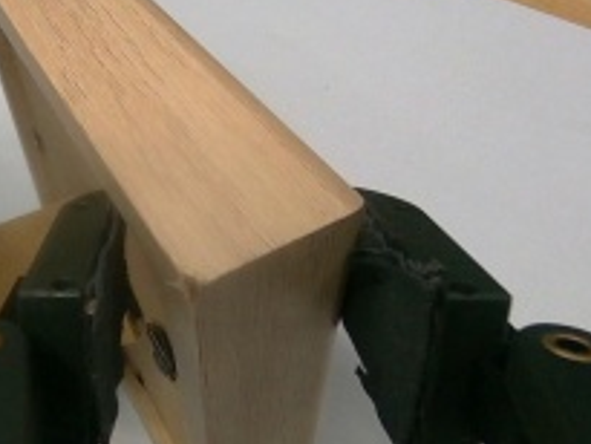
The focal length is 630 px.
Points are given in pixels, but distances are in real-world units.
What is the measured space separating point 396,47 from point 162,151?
268 millimetres

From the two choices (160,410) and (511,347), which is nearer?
(511,347)

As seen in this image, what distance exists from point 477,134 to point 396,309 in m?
0.222

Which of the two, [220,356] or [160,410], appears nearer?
[220,356]

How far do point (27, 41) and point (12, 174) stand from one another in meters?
0.164

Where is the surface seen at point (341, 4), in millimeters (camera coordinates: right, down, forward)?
(24, -123, 362)

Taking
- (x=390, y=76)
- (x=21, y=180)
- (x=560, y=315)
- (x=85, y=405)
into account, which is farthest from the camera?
(x=390, y=76)

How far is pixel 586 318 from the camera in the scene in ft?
0.740

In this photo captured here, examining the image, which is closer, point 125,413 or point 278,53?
point 125,413

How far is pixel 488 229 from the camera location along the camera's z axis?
0.820 feet

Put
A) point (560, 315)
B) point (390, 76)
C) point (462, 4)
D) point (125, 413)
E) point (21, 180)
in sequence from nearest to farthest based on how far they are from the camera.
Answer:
point (125, 413)
point (560, 315)
point (21, 180)
point (390, 76)
point (462, 4)

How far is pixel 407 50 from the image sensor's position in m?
0.332

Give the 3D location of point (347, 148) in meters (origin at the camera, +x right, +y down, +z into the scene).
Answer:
(0.021, -0.031, 0.277)

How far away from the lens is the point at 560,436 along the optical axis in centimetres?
6.1

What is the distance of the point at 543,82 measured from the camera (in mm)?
317

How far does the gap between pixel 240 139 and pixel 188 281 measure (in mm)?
25

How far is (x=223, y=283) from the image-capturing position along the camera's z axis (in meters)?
0.074

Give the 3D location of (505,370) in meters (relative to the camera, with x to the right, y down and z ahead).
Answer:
(0.022, 0.016, 0.073)

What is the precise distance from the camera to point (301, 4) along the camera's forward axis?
36.0 centimetres

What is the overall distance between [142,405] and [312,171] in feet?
0.385

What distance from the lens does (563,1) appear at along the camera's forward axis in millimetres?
414

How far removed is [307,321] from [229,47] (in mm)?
261

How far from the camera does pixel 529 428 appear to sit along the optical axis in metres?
0.066
